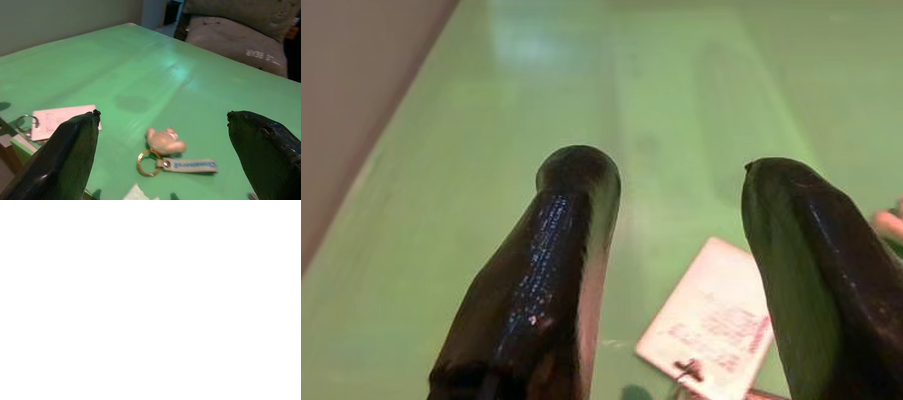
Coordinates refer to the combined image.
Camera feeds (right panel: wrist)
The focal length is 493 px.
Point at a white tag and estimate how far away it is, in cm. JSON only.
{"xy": [715, 322], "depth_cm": 24.9}
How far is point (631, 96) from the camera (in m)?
0.400
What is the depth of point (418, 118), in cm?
37.4
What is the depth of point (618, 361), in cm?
23.8
